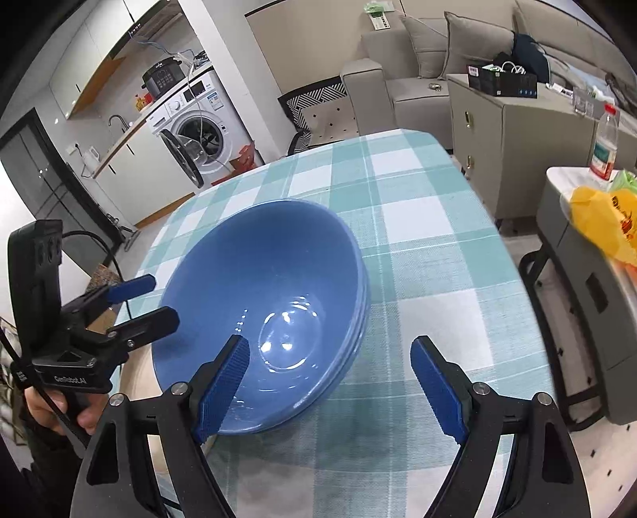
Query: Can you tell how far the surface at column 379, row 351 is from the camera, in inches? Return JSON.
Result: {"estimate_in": 7.9}
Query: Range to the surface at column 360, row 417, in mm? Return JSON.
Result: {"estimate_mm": 172}
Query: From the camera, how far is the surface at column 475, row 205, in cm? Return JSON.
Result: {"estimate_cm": 26.0}
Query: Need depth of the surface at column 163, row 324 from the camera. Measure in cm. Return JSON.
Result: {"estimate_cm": 13.0}
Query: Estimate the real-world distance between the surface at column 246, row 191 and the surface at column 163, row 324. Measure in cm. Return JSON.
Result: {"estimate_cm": 40.6}
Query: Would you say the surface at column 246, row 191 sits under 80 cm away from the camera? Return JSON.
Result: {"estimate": true}
